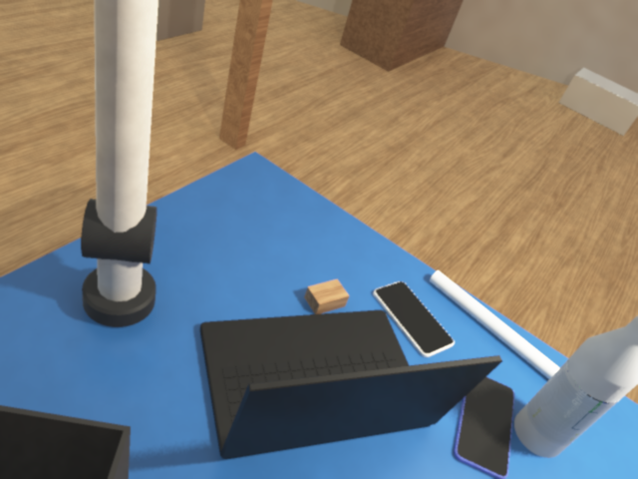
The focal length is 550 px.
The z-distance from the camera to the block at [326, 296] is 35 inches.
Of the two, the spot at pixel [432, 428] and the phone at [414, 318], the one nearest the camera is the spot at pixel [432, 428].
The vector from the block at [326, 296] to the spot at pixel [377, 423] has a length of 9 inches.
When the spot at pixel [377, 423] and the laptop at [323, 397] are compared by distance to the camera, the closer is the laptop at [323, 397].
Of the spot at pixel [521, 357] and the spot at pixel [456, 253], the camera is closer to the spot at pixel [521, 357].
